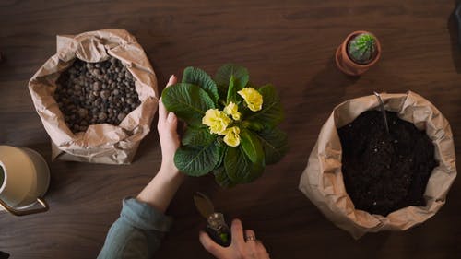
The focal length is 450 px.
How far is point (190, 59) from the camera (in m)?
0.803
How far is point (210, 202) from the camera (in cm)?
76.1
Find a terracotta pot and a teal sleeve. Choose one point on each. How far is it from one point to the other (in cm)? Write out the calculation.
Terracotta pot: pixel (348, 62), depth ≈ 75.0 cm
Teal sleeve: pixel (135, 231), depth ≈ 67.7 cm
Difference in the image plane ≈ 43.2 cm
Depth difference = 75.0 - 67.7 = 7.3 cm
Straight-line distance = √(difference in the image plane² + depth difference²) = √(43.2² + 7.3²) = 43.8 cm
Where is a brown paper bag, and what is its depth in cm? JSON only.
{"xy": [332, 176], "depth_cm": 65.7}
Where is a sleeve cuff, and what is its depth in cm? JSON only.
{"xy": [145, 216], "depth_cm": 68.4}
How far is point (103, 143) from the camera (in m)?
0.726
